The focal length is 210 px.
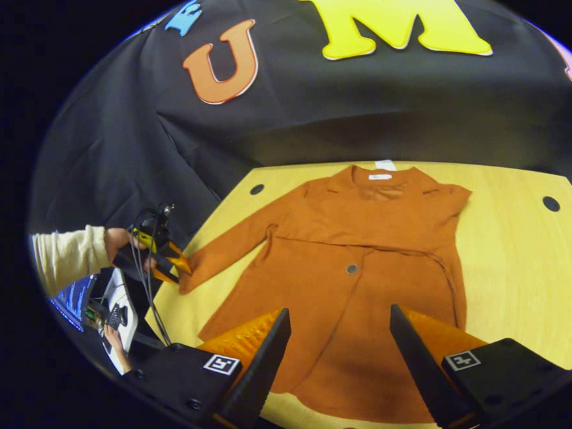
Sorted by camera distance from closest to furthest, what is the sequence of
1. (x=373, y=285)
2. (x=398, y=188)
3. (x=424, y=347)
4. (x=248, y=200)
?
1. (x=424, y=347)
2. (x=373, y=285)
3. (x=398, y=188)
4. (x=248, y=200)

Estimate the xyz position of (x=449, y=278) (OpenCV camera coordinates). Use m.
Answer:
(0.244, 0.113, 0.233)

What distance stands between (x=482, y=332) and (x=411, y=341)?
0.758 feet

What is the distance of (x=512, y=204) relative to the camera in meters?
0.250

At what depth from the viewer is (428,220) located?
322 millimetres

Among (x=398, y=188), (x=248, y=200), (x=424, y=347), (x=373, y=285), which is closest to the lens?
(x=424, y=347)

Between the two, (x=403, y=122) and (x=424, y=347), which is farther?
(x=403, y=122)

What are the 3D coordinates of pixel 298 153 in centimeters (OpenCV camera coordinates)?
(3.2, -21.7, 62.8)

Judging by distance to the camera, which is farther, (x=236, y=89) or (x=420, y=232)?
(x=236, y=89)

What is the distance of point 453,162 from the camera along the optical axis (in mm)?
412

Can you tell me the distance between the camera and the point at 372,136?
1.502 ft

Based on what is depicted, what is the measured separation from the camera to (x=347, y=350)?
225mm

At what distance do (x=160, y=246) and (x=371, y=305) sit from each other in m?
0.484

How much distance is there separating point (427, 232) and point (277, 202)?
0.398 m

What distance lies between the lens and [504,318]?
13.5 cm

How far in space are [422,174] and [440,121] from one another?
16.3cm

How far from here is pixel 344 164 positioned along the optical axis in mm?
606

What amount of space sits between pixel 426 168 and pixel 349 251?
346 millimetres

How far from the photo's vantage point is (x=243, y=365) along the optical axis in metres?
0.073

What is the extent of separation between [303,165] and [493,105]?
615mm

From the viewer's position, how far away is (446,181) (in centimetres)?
39.1

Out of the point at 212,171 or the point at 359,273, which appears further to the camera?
the point at 212,171

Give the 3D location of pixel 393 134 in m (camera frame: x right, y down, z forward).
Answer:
(0.246, -0.227, 0.423)
